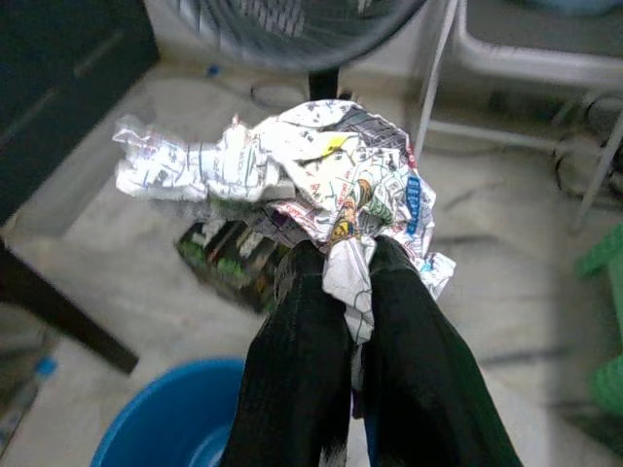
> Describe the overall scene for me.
A dark two-fingered gripper is holding a crumpled sheet of printed paper above a pale, scuffed floor. Around it are a blue plastic tub, a dark patterned box and part of a fan. Chair or table legs and some loose cables are in the blurry background.
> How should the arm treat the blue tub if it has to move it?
Pinch the rim and lift gently, keeping it level.
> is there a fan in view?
Yes, at the top, partly cut off.
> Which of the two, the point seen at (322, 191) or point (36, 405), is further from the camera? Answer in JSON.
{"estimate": "point (36, 405)"}
